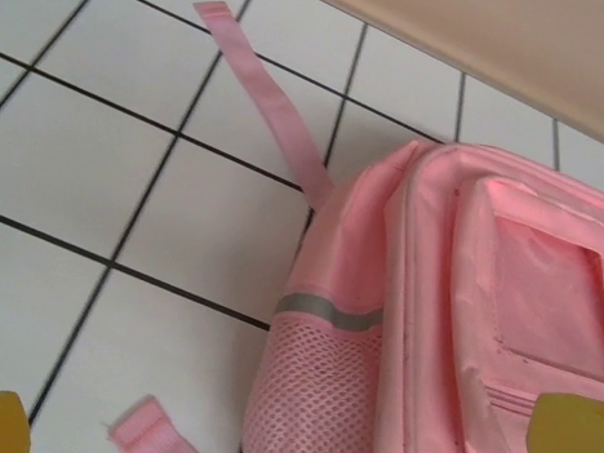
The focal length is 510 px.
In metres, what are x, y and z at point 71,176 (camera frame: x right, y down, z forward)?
(-0.132, -0.029, 0.285)

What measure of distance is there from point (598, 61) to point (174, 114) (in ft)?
1.27

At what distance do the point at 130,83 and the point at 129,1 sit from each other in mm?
77

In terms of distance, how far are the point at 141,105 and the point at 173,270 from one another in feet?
0.38

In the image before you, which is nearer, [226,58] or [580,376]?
[580,376]

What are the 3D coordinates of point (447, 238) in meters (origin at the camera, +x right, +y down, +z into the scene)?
(0.071, 0.006, 0.256)

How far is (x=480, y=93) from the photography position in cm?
46.6

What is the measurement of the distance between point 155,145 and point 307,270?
0.13 metres

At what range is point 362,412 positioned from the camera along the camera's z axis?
222 millimetres

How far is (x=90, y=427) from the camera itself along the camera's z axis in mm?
231

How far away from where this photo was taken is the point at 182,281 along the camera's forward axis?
0.28 m

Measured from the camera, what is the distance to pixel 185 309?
27.5 cm

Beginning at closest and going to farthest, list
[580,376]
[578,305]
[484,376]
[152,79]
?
[484,376]
[580,376]
[578,305]
[152,79]

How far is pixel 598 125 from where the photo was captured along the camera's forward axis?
1.718 feet

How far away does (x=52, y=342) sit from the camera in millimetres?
242

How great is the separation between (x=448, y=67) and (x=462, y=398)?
34.5 centimetres

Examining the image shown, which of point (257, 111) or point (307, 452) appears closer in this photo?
point (307, 452)

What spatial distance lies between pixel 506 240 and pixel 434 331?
0.08 metres

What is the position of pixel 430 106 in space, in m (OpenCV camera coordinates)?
(0.106, -0.100, 0.432)

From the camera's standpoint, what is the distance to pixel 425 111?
1.400 feet

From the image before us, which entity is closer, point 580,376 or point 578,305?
point 580,376

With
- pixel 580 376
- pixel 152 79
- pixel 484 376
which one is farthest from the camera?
pixel 152 79

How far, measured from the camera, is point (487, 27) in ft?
1.54
